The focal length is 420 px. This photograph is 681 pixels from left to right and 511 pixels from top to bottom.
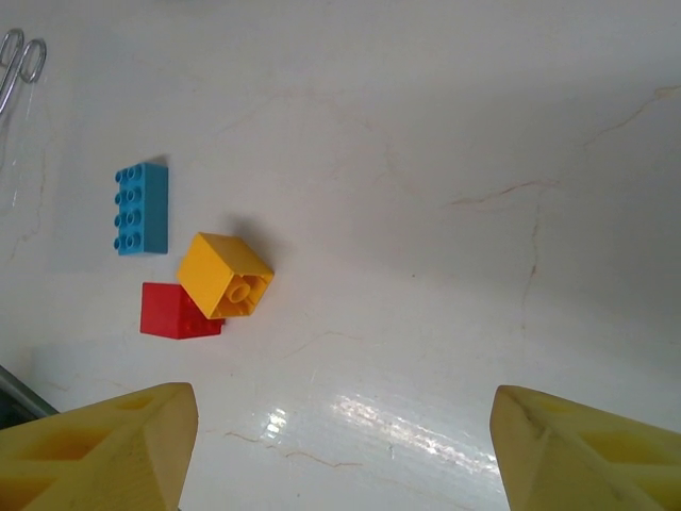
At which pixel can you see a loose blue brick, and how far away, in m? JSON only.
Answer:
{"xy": [142, 209], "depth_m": 0.285}

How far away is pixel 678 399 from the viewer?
5.44 inches

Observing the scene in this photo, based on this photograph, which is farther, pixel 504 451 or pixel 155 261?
pixel 155 261

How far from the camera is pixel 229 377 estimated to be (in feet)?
0.84

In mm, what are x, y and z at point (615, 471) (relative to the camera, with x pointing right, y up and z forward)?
(40, -31, 59)

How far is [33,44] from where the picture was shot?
0.45 meters

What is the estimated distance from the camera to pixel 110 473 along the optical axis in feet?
0.20

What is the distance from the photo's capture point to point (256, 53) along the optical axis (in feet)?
0.85

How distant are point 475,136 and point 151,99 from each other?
0.26 metres

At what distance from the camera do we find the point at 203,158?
0.28m

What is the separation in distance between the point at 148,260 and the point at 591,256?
11.09 inches

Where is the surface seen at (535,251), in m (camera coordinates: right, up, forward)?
(0.078, 0.001, 0.165)

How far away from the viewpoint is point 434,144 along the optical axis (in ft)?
0.63

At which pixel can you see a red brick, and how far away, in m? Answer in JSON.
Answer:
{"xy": [176, 313], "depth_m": 0.236}

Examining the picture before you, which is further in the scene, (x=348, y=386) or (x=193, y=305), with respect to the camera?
(x=193, y=305)

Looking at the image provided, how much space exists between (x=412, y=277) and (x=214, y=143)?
0.544 feet

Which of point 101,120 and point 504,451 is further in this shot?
point 101,120

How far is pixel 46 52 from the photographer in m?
0.43

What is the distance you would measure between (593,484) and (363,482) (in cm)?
16.3

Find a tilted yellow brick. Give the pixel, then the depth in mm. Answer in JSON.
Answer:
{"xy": [225, 276], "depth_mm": 217}
